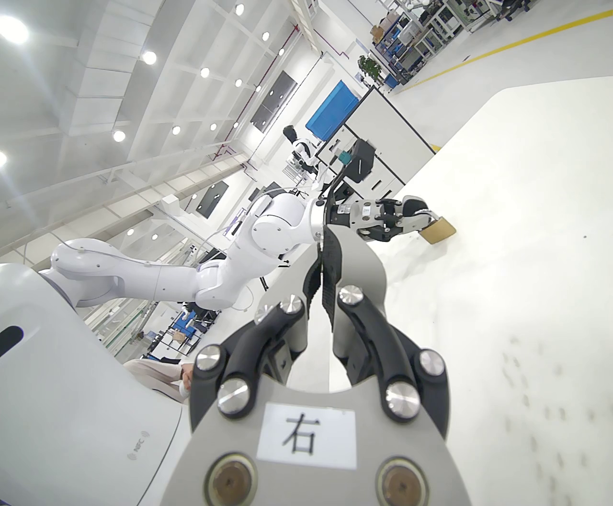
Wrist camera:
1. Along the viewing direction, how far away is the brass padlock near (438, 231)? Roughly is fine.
0.4m
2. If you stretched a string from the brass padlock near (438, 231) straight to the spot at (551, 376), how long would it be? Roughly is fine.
0.2m
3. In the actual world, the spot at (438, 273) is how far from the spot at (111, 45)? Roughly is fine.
4.2m
